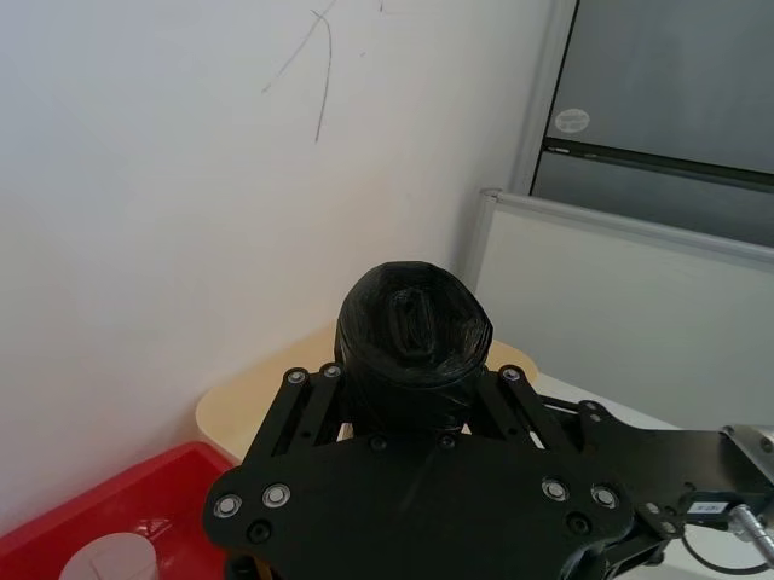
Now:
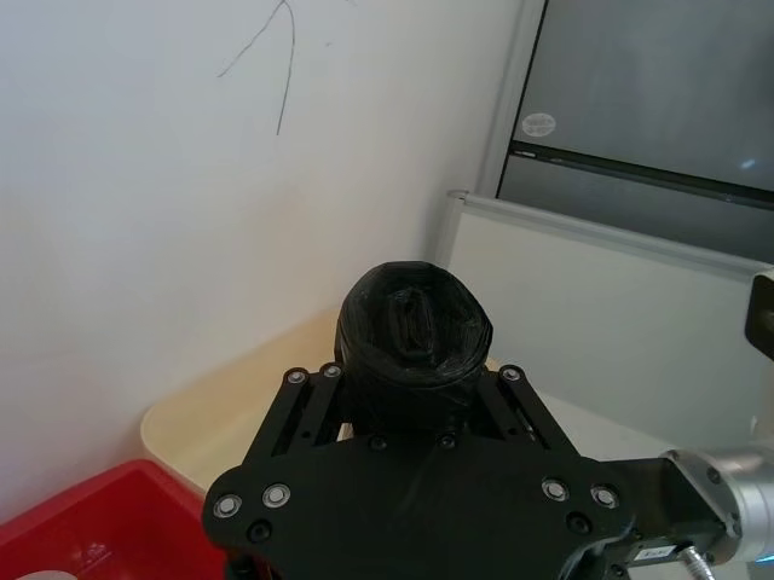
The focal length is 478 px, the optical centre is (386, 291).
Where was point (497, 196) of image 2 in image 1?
[531, 193]
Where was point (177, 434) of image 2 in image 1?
[227, 420]
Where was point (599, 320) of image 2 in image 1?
[636, 317]
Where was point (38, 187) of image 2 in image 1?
[111, 196]
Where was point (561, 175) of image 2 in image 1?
[596, 171]
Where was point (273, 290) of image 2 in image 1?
[313, 287]
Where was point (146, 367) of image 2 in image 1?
[200, 358]
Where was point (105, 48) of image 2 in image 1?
[167, 72]
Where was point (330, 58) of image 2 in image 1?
[365, 67]
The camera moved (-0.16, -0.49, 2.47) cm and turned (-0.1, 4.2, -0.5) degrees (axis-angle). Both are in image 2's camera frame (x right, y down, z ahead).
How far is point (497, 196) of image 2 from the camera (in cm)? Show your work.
In image 1: (531, 193)
Lens distortion: small
With the camera's turn undone = (531, 193) rotated by (0.1, -4.2, 0.5) degrees = (494, 195)
Parallax in x = 494 − 497 = -3 px, too small to triangulate
Depth ≈ 129.7 cm
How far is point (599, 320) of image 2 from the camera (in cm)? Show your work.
In image 1: (636, 317)
Lens distortion: small
With the camera's turn undone = (636, 317) rotated by (0.1, -4.2, 0.5) degrees = (593, 317)
Parallax in x = 593 − 599 = -6 px, too small to triangulate
Depth ≈ 97.7 cm
